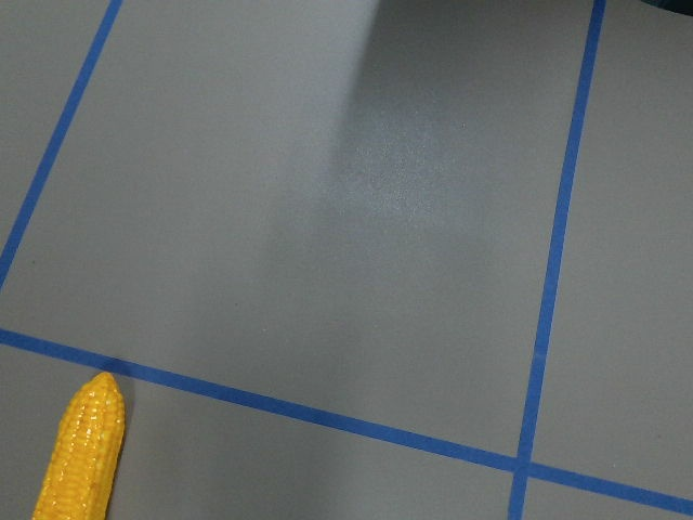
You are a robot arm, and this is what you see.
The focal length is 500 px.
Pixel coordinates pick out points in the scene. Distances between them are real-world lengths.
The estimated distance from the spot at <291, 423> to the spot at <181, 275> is 13.5 centimetres.
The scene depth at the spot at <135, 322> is 36.5 centimetres.
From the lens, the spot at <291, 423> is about 35.3 centimetres away.
